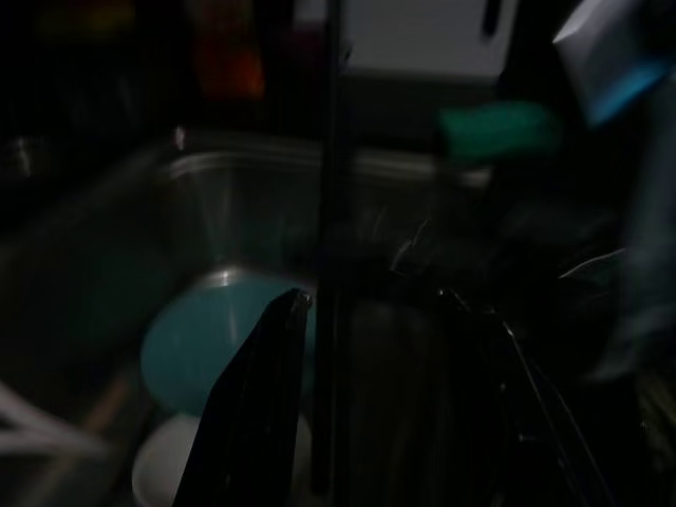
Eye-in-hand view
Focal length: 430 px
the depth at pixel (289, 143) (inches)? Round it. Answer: 19 inches.
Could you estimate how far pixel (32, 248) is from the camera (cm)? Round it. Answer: 36 centimeters.
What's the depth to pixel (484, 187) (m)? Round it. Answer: 0.43 meters.
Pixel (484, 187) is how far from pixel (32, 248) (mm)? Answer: 411 millimeters.
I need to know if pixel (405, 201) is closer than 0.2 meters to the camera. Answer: No.
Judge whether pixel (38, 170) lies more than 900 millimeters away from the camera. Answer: No.
